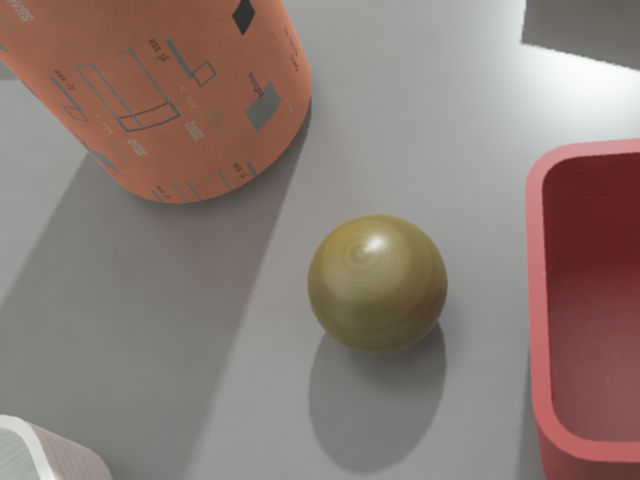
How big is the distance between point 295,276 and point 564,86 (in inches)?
4.27

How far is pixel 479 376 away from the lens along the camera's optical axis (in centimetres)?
22.9

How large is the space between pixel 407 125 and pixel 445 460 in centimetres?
11.3

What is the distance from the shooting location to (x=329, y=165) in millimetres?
276

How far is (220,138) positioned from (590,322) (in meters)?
0.123

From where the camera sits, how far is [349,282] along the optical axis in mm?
211

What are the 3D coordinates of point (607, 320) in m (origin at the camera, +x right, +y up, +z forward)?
(0.080, -0.022, 0.223)

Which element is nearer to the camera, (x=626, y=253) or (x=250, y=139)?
(x=626, y=253)

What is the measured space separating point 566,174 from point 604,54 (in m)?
0.091

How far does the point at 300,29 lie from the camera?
30.8cm

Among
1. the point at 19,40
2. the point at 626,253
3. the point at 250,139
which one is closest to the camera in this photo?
the point at 19,40

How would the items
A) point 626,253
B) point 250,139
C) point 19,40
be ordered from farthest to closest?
point 250,139, point 626,253, point 19,40

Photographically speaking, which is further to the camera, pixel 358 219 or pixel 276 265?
pixel 276 265

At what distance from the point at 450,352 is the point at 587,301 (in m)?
0.041

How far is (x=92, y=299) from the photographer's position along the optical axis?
278 mm

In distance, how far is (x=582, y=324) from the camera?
0.737ft

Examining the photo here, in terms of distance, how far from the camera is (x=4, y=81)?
0.341 m

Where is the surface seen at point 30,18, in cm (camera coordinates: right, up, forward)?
(-7.1, 5.5, 19.8)

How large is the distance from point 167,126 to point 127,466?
104 millimetres

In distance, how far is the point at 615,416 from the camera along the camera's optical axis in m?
0.211

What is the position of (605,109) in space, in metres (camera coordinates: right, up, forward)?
(0.091, 0.042, 0.257)

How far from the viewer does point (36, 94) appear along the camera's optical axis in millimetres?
240
